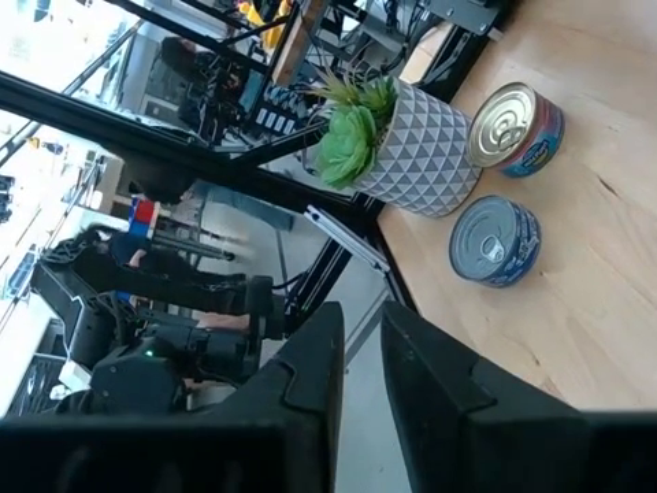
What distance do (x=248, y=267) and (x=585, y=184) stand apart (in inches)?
170.58

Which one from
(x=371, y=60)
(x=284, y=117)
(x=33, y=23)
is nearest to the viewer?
(x=284, y=117)

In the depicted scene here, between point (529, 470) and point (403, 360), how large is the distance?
4.2cm

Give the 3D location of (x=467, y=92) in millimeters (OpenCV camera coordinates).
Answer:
(179, -199, 574)

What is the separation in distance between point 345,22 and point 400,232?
3.109m

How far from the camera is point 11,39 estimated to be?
14.022 feet

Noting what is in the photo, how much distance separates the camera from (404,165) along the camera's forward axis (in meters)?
0.466

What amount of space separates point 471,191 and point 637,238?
20.0 centimetres

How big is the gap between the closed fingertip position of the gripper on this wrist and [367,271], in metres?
0.556

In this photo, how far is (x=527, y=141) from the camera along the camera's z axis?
1.322 feet

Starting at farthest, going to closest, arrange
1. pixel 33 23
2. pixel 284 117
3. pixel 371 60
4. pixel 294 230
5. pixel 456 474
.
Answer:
pixel 33 23 → pixel 294 230 → pixel 371 60 → pixel 284 117 → pixel 456 474

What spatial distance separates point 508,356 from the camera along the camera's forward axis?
0.398m

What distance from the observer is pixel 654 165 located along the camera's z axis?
0.329 m

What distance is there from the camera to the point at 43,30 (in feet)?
14.766

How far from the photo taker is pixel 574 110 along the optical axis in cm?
41.0

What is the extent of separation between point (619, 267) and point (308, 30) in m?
1.621

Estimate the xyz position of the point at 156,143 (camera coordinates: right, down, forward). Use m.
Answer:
(-0.223, -0.134, 0.572)

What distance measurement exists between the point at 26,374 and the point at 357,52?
474.8 cm

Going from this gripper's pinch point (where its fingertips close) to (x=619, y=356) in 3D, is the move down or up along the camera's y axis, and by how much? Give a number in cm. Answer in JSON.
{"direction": "down", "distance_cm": 6.0}

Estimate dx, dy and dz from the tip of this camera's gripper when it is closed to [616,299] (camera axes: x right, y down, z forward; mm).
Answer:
(202, 21, 217)

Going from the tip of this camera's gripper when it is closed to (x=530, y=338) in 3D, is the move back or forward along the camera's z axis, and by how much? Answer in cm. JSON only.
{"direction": "forward", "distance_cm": 27.3}

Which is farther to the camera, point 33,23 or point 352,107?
point 33,23

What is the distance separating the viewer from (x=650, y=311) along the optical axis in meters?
0.303

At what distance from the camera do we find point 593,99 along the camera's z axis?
1.296 ft

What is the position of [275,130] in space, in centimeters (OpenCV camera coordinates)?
(-23.8, -52.0, 199.1)

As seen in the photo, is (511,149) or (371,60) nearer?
(511,149)
